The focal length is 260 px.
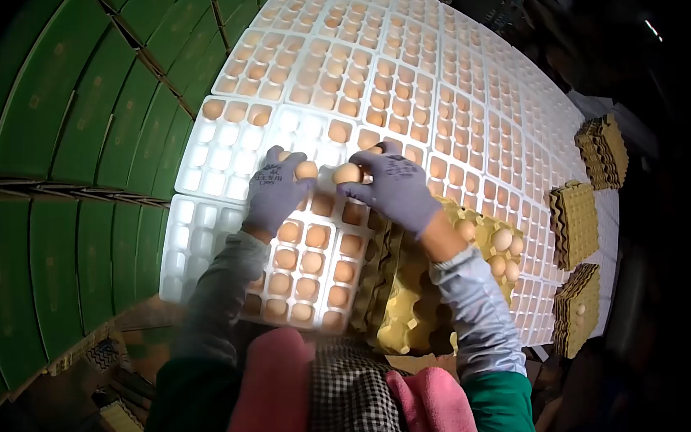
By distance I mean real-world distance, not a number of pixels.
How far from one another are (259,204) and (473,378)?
0.38 m

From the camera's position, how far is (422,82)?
65.8 cm

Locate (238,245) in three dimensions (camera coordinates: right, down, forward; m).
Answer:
(-0.145, 0.038, 0.323)

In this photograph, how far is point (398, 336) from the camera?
15.16 inches

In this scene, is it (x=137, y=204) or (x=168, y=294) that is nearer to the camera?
(x=137, y=204)

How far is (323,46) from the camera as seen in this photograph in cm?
56.8

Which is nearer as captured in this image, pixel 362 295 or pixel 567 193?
pixel 362 295

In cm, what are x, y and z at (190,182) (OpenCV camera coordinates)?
(-33.4, -7.9, 47.9)

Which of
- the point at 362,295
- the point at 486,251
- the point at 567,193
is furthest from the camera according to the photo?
the point at 567,193

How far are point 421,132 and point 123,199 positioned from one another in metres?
0.67

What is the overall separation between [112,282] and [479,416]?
21.47 inches

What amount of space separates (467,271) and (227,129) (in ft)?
1.76

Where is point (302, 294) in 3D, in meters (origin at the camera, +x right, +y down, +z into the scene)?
(-0.096, 0.177, 0.552)

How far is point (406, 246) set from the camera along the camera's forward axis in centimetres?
39.0

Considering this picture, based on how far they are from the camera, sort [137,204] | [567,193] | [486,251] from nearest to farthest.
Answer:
1. [137,204]
2. [486,251]
3. [567,193]

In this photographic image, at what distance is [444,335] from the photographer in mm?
398

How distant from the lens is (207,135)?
497 mm

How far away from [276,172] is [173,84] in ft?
0.91

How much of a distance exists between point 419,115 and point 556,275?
0.79 metres

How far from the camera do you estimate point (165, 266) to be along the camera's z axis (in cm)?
45.5

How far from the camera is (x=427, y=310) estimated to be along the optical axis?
404 mm

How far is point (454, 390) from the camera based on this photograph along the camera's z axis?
213mm
